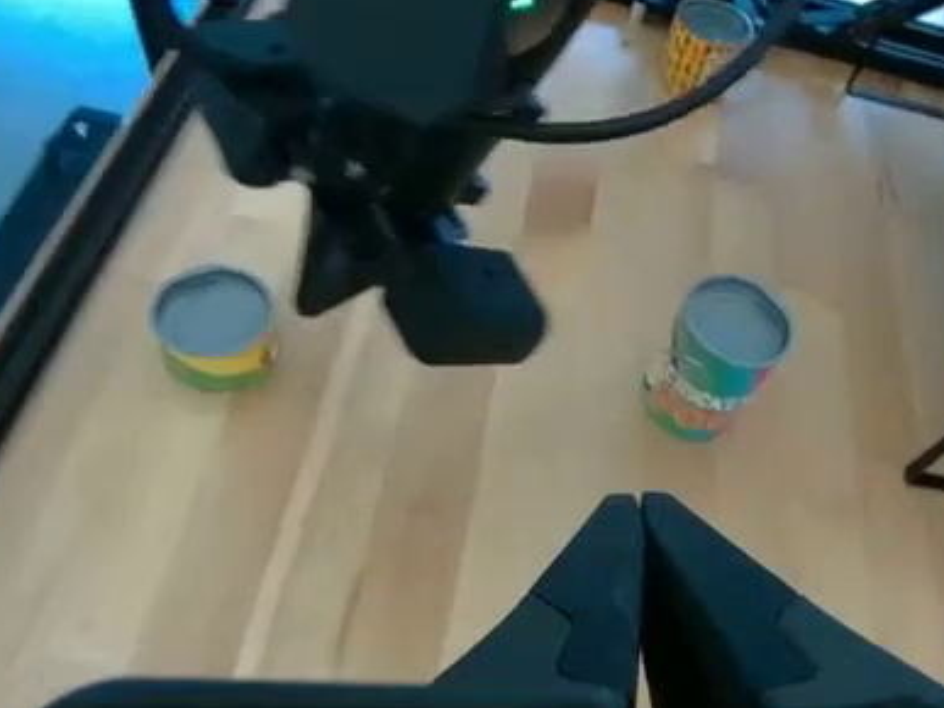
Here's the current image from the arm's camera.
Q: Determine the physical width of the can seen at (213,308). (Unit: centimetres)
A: 6 centimetres
